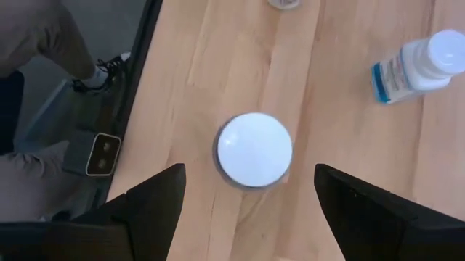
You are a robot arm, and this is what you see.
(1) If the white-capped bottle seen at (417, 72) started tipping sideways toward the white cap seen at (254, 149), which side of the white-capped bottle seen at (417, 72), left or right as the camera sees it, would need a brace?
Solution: Left
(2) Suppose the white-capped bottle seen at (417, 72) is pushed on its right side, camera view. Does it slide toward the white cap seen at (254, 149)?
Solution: Yes
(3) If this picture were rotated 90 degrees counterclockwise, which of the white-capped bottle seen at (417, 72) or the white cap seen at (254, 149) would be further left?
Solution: The white-capped bottle
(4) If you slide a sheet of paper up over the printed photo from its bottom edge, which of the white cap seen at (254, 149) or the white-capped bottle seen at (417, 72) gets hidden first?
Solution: The white cap
